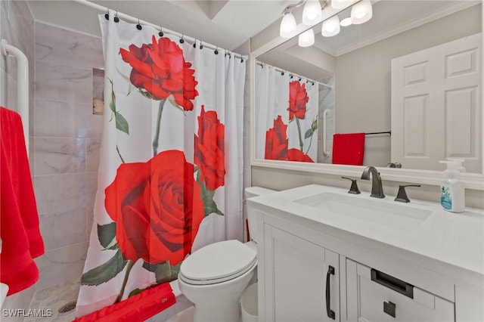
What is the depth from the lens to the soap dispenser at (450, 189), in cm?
78.2
